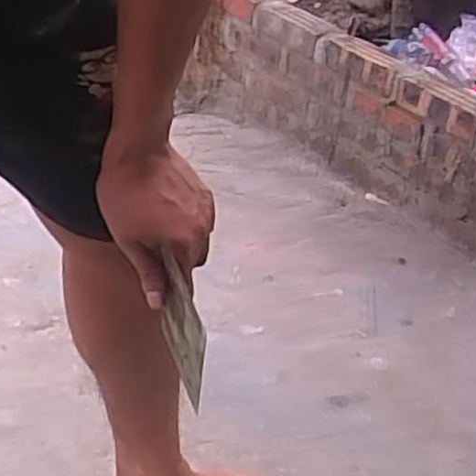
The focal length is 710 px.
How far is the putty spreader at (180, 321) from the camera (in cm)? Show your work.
Edges: (161, 246), (196, 414)
Physical span: about 14.5 cm
Span in the image = sqrt((196 - 161)^2 + (414 - 246)^2) = 172 px
Depth = focal length * physical span / span in the image = 710 * 14.5 / 172 = 59.9 cm
